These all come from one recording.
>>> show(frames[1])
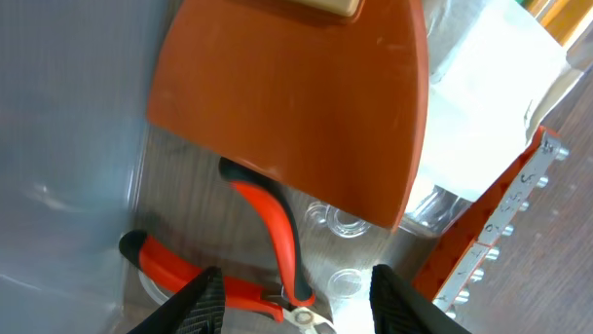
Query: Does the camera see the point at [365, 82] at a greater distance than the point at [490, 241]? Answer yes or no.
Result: no
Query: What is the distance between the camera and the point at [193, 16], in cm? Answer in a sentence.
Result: In this image, the depth of the point at [193, 16] is roughly 9.9 centimeters.
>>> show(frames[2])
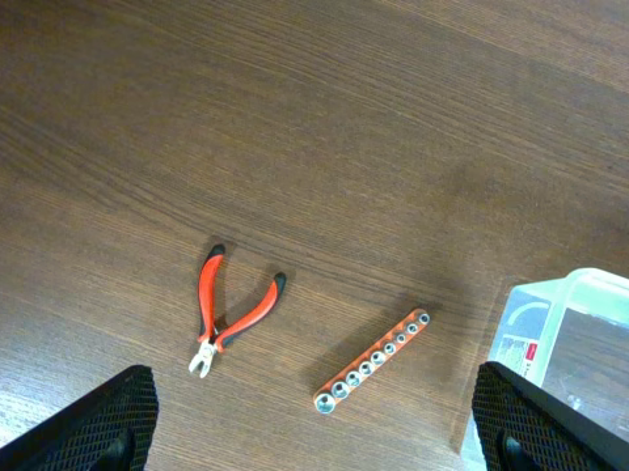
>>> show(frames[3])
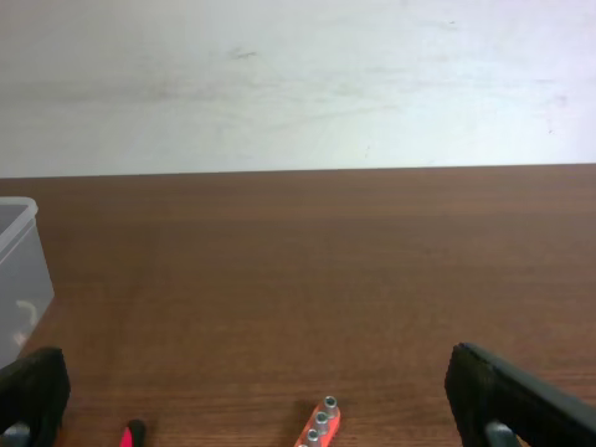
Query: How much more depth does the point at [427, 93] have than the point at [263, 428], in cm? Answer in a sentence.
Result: The additional distance from the camera to the point at [427, 93], beyond the point at [263, 428], is 32.9 centimeters.
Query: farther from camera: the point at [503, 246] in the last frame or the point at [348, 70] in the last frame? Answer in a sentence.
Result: Between the point at [348, 70] in the last frame and the point at [503, 246] in the last frame, the one that lies farther from the camera is the point at [348, 70] in the last frame.
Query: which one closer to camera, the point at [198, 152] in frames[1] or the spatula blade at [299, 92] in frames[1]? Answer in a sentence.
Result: Comparing the point at [198, 152] in frames[1] with the spatula blade at [299, 92] in frames[1], the nearer to the camera is the spatula blade at [299, 92] in frames[1].
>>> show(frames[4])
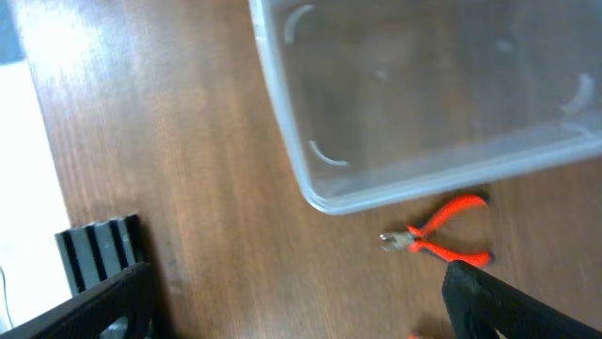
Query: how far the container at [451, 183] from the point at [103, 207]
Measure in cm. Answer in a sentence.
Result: The segment joining the container at [451, 183] and the point at [103, 207] has a length of 32.4 centimeters.
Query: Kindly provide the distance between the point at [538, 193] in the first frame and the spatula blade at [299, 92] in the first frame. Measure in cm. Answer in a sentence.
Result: The distance separating the point at [538, 193] in the first frame and the spatula blade at [299, 92] in the first frame is roughly 13.0 centimeters.
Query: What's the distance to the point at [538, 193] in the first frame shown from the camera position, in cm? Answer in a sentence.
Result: Along the camera's viewing axis, the point at [538, 193] in the first frame shown is 14.6 centimeters out.
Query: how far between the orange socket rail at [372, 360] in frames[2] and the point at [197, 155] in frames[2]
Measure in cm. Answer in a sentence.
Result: A straight line from the orange socket rail at [372, 360] in frames[2] to the point at [197, 155] in frames[2] would be 23.8 centimeters long.
